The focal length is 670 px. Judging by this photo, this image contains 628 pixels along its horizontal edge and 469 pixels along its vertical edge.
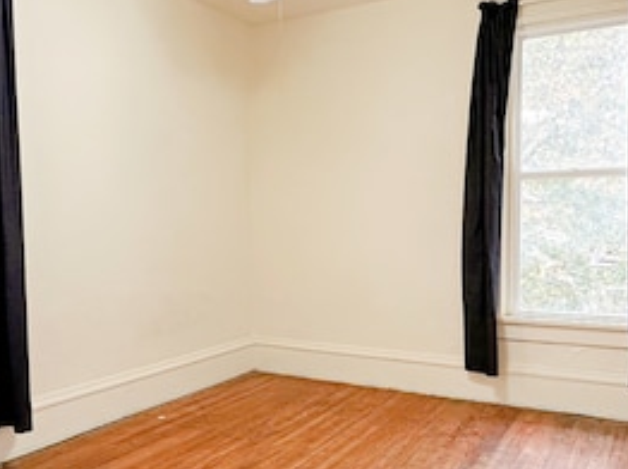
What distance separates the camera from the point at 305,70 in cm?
496

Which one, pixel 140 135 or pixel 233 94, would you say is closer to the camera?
pixel 140 135

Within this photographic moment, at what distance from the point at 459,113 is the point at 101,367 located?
8.96 feet

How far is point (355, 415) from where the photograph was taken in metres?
4.05

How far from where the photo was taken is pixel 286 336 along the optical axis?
5.08 metres

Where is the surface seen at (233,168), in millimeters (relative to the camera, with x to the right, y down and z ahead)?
(-622, -488, 5010)

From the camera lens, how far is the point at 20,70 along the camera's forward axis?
131 inches

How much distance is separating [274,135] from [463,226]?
165cm

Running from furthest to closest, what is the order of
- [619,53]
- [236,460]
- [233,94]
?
[233,94], [619,53], [236,460]

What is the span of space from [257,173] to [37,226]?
81.6 inches

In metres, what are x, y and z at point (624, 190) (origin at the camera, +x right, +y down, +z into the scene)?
(1.78, -0.25, 4.02)

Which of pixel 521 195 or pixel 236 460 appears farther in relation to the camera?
pixel 521 195

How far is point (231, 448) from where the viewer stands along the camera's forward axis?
3.43 m

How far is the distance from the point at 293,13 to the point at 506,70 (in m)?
1.63

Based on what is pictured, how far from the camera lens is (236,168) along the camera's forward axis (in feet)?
16.5

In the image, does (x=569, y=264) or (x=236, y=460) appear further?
(x=569, y=264)

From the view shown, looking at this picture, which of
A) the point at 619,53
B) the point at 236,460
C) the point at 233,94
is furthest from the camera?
the point at 233,94

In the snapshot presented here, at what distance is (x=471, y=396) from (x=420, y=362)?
389mm

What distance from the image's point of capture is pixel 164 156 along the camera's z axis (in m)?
4.29

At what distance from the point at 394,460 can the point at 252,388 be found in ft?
5.16

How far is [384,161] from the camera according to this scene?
470cm

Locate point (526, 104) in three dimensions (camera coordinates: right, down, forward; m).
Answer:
(1.30, -0.80, 4.27)

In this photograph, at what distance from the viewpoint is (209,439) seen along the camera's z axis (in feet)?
11.7
